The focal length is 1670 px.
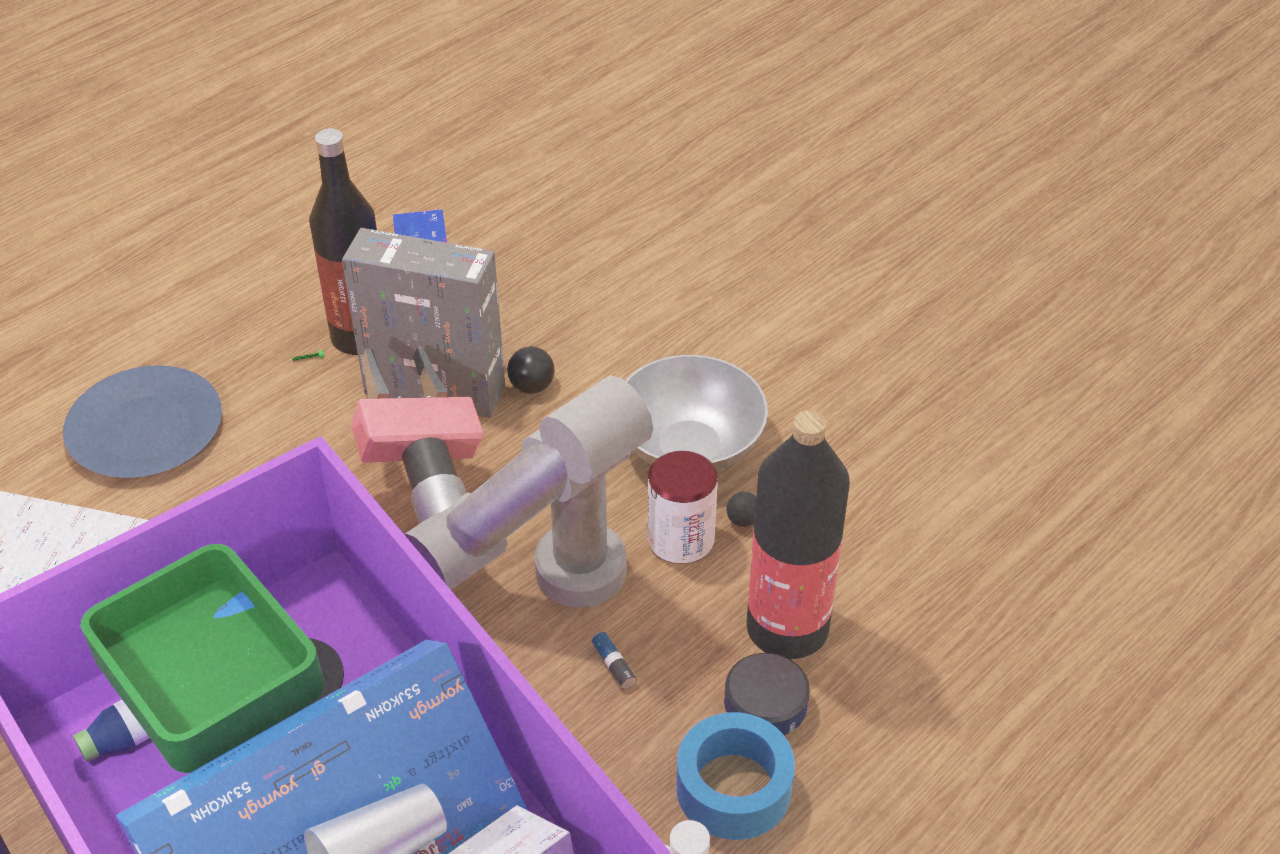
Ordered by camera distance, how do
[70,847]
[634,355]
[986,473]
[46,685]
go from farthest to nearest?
[634,355] > [986,473] > [46,685] > [70,847]

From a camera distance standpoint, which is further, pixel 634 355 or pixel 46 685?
pixel 634 355

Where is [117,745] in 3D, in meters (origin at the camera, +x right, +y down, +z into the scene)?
(-0.510, 0.311, 1.631)

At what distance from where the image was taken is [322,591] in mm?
1796

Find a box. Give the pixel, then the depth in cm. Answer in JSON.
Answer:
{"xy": [340, 767], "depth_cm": 147.7}

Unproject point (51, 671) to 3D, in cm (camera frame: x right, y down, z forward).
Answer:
(-59.0, 24.5, 167.4)

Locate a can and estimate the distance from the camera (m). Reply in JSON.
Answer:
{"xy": [682, 506], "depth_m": 1.753}

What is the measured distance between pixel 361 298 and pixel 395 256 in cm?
7.1

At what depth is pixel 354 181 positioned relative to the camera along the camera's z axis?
2.29m

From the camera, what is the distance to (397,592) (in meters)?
1.71

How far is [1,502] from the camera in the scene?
1887 millimetres

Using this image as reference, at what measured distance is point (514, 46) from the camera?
251.6 cm

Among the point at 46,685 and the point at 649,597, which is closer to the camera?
the point at 46,685

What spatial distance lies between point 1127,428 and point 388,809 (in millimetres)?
1005

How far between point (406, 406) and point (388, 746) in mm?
443

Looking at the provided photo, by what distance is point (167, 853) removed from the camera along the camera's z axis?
4.622 feet

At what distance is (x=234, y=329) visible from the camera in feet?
6.84

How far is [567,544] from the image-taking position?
174.2 centimetres

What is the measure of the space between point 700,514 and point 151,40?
4.241 ft
